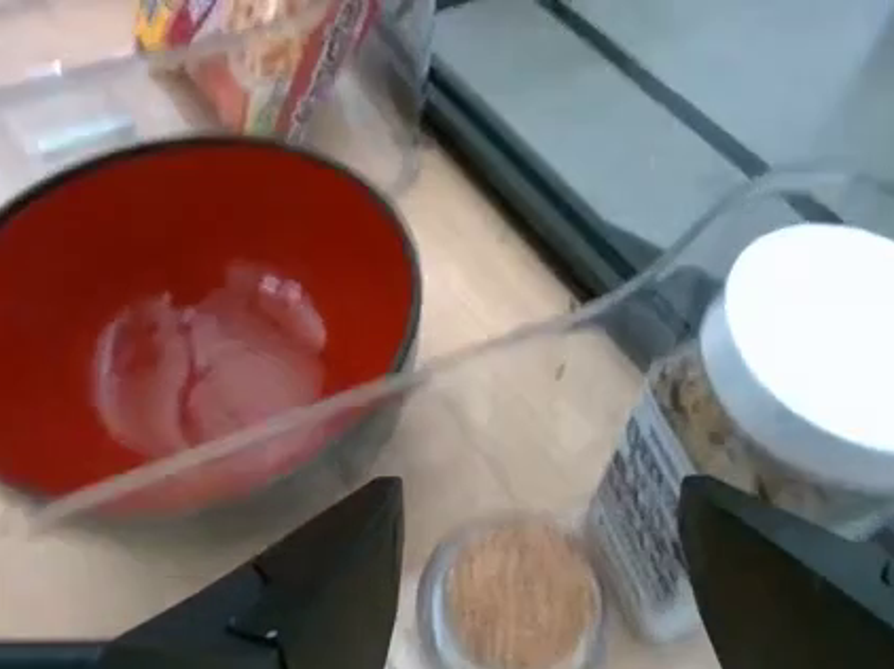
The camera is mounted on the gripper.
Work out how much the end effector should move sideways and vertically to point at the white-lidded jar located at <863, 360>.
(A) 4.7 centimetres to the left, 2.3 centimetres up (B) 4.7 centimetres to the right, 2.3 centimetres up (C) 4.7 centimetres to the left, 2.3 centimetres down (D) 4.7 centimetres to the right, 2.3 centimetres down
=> B
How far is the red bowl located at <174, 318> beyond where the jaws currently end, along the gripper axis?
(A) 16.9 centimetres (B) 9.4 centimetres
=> B
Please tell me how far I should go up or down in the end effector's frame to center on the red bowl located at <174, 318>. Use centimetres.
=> 0.4 centimetres up
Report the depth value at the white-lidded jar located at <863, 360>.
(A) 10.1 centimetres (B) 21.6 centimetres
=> A
